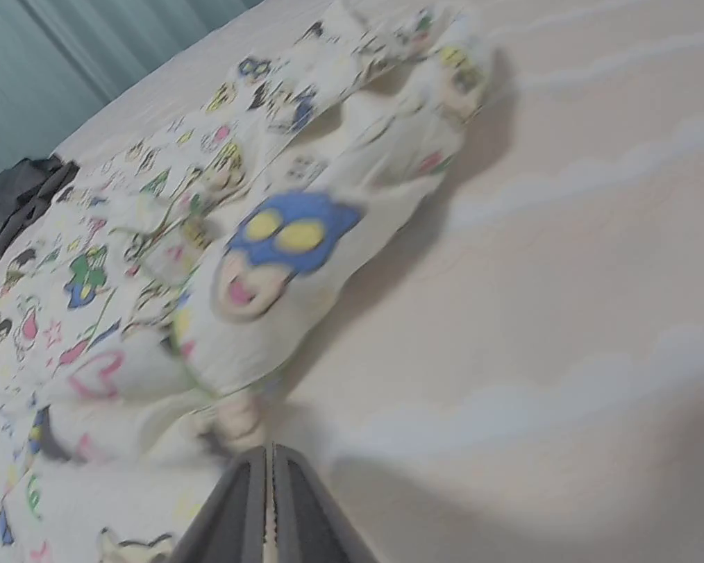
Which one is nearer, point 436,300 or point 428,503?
point 428,503

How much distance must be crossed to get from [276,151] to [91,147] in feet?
2.517

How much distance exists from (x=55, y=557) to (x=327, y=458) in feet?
0.398

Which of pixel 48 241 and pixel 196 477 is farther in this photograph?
pixel 48 241

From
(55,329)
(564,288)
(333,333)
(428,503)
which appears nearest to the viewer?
(428,503)

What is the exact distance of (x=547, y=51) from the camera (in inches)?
7.63

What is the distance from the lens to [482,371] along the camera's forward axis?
0.108 m

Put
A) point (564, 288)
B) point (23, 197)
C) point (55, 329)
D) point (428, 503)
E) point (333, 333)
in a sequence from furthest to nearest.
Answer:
point (23, 197)
point (55, 329)
point (333, 333)
point (564, 288)
point (428, 503)

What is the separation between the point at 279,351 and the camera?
0.116 meters

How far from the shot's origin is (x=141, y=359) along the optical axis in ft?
0.323

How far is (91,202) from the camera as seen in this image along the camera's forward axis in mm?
360

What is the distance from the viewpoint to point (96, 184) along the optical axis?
1.290ft

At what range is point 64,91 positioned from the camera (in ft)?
4.265

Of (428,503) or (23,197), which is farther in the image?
(23,197)

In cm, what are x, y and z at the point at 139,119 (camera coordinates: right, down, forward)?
(-38.7, -31.1, 55.6)

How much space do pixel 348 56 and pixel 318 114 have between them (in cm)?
5.3

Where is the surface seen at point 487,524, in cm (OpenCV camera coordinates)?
(3.8, 6.2, 8.3)

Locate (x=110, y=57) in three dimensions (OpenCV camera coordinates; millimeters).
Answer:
(-1082, -1069, 1242)

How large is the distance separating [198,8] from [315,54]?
1465 mm

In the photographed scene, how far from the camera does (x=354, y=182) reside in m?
0.123

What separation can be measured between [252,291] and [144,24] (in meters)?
1.771

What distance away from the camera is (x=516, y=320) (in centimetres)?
11.4

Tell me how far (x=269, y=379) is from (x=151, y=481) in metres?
0.052
